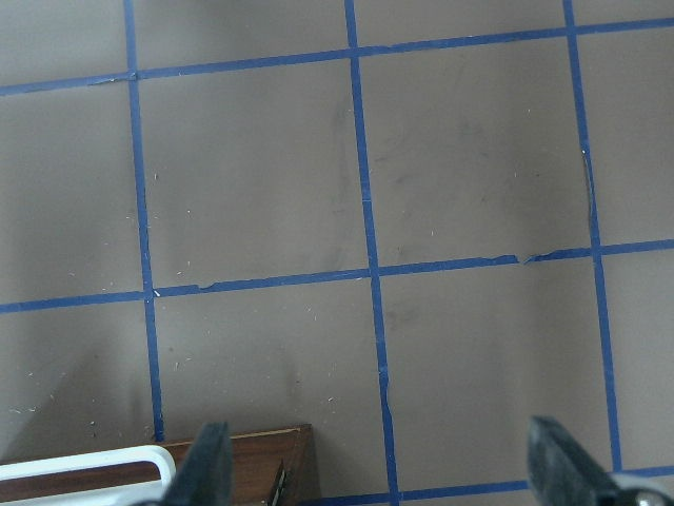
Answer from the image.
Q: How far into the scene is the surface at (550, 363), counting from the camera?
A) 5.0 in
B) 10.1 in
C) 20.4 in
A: C) 20.4 in
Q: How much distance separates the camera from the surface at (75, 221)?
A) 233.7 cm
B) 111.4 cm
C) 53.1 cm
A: C) 53.1 cm
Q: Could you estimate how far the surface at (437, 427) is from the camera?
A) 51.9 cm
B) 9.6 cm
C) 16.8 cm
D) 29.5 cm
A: A) 51.9 cm
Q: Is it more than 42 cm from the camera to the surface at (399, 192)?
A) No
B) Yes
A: B) Yes
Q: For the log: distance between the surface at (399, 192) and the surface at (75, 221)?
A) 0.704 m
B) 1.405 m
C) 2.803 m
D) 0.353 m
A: D) 0.353 m
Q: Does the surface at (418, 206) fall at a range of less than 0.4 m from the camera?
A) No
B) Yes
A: A) No
